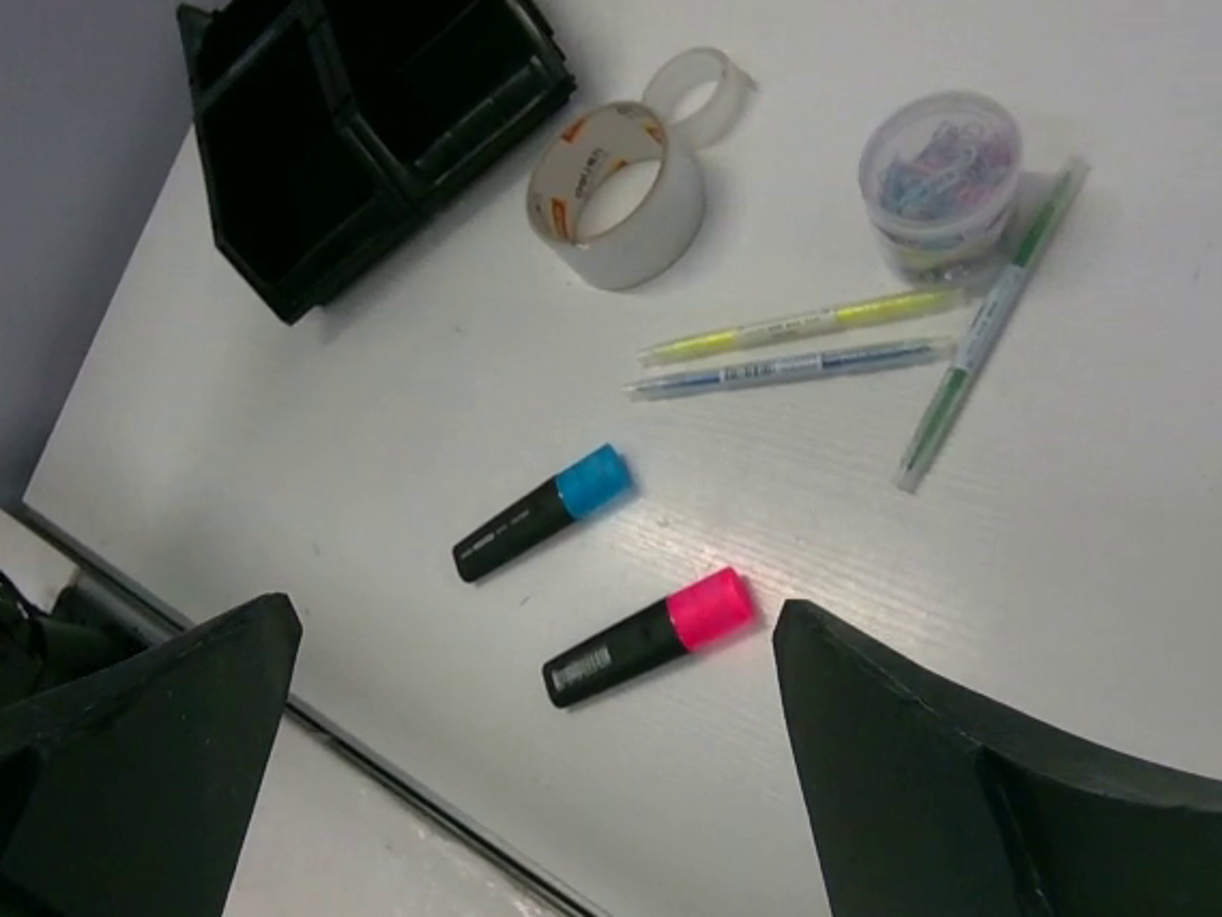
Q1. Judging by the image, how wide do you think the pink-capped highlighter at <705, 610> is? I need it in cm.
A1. 2.4 cm

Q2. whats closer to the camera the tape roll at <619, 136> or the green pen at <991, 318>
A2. the green pen

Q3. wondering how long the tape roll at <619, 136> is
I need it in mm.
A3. 137 mm

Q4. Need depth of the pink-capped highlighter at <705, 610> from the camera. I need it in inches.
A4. 14.2 in

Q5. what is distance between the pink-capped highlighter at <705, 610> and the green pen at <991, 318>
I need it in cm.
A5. 16.6 cm

